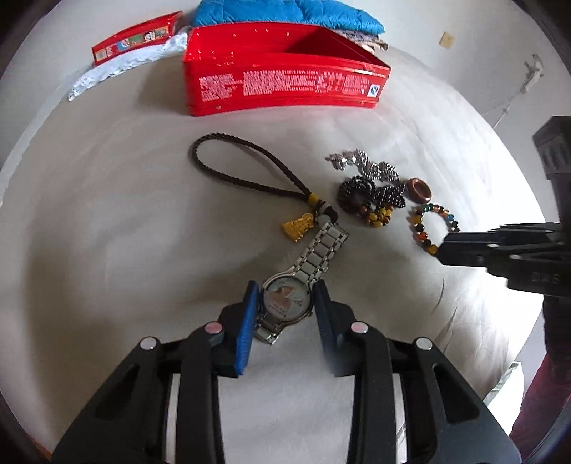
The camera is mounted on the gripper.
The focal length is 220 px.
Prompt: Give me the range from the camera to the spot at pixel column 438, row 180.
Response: Roughly 20.9 cm

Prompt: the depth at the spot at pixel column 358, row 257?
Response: Roughly 15.5 cm

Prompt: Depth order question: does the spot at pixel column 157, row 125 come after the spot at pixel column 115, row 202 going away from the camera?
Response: Yes

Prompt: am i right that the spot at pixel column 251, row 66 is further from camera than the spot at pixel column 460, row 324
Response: Yes

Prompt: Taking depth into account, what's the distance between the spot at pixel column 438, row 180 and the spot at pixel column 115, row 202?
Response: Roughly 33.8 cm

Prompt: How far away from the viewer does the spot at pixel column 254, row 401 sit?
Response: Roughly 10.6 cm

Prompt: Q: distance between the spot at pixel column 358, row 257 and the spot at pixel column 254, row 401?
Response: Roughly 12.3 cm

